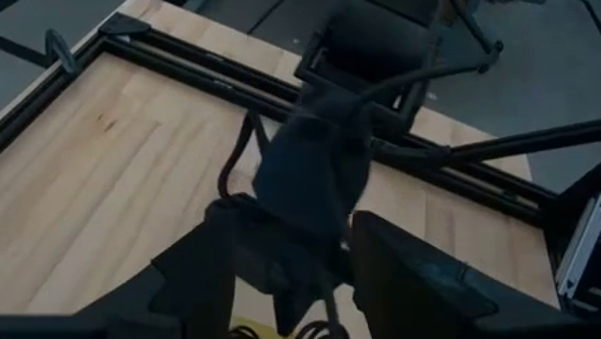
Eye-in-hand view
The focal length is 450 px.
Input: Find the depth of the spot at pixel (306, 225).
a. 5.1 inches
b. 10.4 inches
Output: b. 10.4 inches
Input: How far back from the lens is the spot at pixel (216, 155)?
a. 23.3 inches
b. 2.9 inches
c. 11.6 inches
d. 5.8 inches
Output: a. 23.3 inches
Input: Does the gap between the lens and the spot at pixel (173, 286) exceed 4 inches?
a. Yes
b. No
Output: b. No
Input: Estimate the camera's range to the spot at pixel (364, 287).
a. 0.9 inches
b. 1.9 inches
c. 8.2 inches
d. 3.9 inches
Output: d. 3.9 inches
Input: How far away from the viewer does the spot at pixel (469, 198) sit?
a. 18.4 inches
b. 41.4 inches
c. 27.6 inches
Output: c. 27.6 inches
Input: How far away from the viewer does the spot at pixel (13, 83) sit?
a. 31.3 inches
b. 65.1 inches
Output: b. 65.1 inches
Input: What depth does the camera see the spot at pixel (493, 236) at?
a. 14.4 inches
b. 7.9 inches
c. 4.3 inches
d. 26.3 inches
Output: d. 26.3 inches
